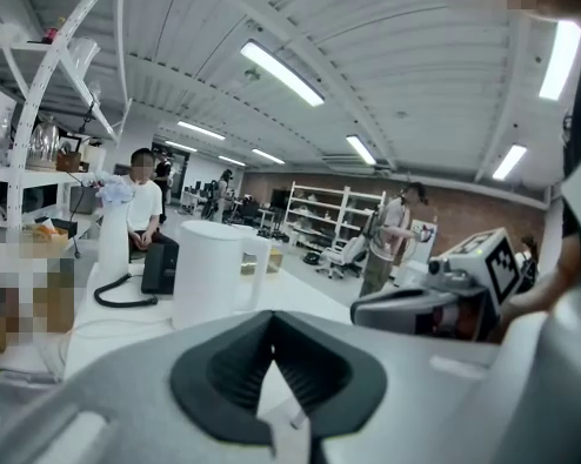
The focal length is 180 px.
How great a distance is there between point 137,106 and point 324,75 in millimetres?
4486

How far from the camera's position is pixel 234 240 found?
32.8 cm

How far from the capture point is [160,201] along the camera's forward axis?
1.42 metres

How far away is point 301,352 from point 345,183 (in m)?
5.17

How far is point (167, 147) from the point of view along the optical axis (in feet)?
14.05

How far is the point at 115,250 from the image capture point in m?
0.36

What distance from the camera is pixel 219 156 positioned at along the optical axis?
4.87 meters

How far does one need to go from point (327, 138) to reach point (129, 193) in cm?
428.8

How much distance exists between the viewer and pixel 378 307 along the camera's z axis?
16.5cm

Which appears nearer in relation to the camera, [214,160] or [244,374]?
[244,374]

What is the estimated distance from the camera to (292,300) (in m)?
0.64

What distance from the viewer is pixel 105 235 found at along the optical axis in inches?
13.03

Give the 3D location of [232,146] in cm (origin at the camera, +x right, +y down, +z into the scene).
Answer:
(-168.9, -256.9, 473.5)

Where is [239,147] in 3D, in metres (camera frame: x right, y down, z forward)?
(-1.473, -2.521, 4.761)

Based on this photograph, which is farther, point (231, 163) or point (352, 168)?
point (231, 163)

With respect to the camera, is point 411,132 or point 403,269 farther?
point 411,132

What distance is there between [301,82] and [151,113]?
4150 millimetres

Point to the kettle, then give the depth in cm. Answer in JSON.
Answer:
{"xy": [209, 276], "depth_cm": 31.0}
